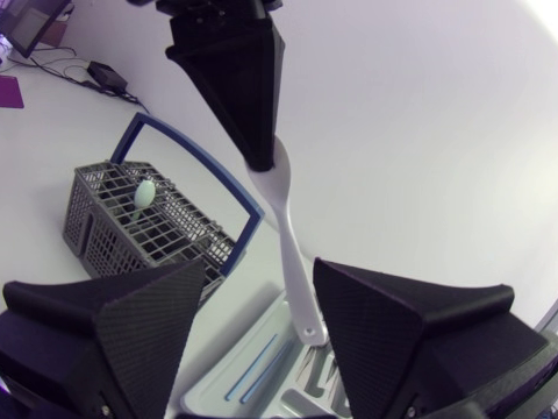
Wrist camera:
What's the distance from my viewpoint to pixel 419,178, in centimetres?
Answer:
65.7 centimetres.
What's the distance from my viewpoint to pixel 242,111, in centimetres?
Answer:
11.6 centimetres.
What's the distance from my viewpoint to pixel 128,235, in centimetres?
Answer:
24.1 centimetres.
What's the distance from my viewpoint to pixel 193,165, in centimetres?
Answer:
80.7 centimetres.
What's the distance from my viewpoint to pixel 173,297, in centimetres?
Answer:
7.8 centimetres.
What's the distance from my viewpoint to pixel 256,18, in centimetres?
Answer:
8.3 centimetres.
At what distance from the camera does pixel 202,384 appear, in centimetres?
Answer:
24.0 centimetres.
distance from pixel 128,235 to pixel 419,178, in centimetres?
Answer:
69.3 centimetres.
